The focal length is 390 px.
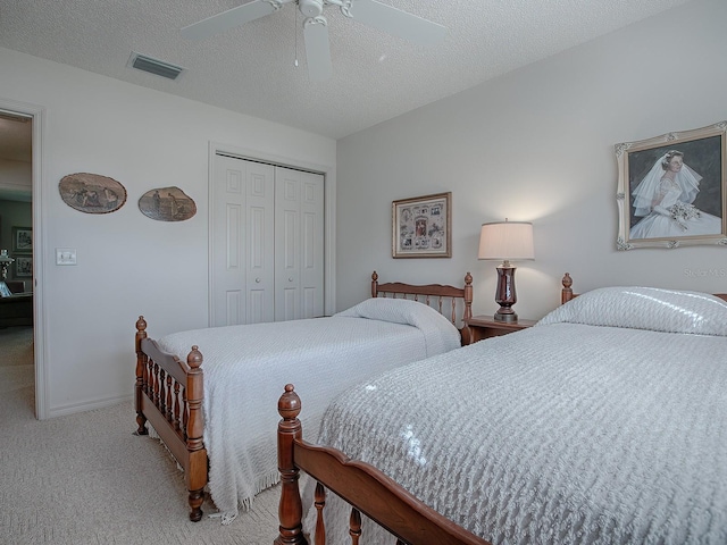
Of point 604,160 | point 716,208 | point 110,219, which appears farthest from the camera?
point 110,219

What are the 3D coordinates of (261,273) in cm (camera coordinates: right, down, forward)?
(-103, 1, 394)

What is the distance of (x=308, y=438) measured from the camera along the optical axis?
6.79 feet

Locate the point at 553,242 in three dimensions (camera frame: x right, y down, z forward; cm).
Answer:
(133, -21, 271)

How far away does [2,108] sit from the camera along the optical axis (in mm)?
2604

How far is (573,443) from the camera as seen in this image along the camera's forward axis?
74cm

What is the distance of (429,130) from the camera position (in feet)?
11.4

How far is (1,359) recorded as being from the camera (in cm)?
435

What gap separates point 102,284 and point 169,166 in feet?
3.61

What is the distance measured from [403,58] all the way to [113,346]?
10.1 feet

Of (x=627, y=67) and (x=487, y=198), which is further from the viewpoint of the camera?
(x=487, y=198)

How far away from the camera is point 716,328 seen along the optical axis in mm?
1698

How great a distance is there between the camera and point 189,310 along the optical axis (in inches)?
135

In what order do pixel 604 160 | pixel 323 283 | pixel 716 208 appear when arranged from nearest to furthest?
pixel 716 208 < pixel 604 160 < pixel 323 283

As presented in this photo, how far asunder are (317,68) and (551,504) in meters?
2.25

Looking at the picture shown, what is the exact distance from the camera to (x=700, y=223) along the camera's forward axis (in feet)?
6.89

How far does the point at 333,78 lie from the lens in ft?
9.80

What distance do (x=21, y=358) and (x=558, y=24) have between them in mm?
6023

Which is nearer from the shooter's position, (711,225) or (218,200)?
(711,225)

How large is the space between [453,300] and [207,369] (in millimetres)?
2134

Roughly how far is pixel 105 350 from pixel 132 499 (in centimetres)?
157

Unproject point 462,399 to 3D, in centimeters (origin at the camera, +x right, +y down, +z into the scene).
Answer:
(25, 32, 97)

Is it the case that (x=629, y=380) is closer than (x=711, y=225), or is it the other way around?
(x=629, y=380)
